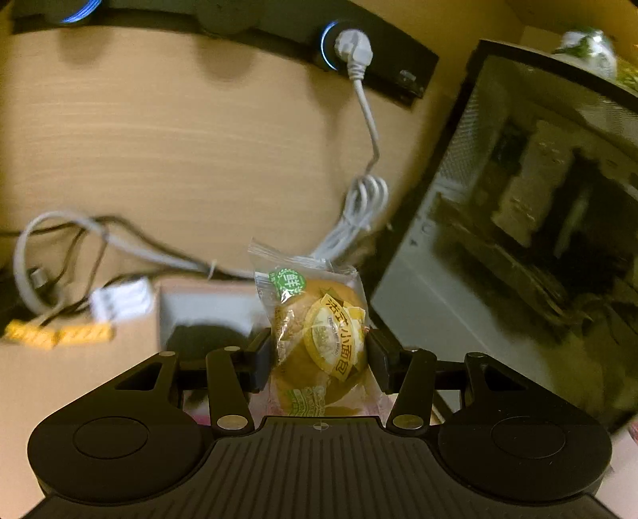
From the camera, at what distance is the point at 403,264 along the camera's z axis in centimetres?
35.5

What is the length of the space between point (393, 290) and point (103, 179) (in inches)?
13.86

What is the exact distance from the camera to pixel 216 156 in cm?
27.8

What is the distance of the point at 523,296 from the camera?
0.239m

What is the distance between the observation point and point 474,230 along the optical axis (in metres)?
0.290

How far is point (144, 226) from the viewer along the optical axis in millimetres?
278

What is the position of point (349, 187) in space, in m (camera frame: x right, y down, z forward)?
(0.038, -0.102, 0.384)

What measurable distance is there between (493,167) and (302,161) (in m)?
0.212

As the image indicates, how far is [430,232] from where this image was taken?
0.333 metres

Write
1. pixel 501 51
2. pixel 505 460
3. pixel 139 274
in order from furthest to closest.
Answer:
pixel 139 274
pixel 501 51
pixel 505 460

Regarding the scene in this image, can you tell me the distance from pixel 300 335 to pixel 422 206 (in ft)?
0.862

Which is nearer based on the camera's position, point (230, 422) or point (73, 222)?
point (230, 422)

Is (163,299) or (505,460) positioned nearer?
(505,460)

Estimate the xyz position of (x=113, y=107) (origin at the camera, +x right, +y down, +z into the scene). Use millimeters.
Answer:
(-186, -141, 192)

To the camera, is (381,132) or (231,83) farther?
(381,132)

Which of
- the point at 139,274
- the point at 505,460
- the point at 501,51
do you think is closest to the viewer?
the point at 505,460

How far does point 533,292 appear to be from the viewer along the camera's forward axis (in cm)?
23.0

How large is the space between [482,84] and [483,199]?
130mm

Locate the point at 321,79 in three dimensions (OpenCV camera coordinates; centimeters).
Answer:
(0.1, -19.5, 27.2)

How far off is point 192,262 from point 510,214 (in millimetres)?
348

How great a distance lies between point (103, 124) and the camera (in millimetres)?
197

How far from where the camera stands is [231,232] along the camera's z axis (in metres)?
0.340

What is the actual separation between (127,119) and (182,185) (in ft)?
0.302
